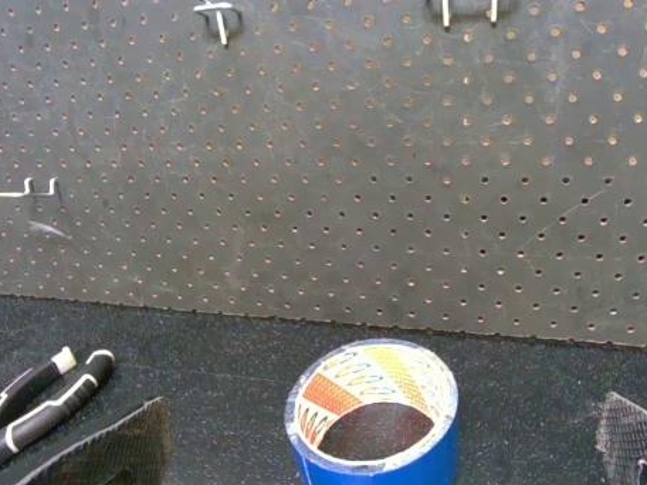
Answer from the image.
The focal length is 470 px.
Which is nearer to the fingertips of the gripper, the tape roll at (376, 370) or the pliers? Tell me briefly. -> Nearer: the tape roll
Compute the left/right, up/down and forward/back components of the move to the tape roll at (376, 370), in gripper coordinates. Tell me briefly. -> Move 0.8 cm left, 11.8 cm down and 14.1 cm forward.
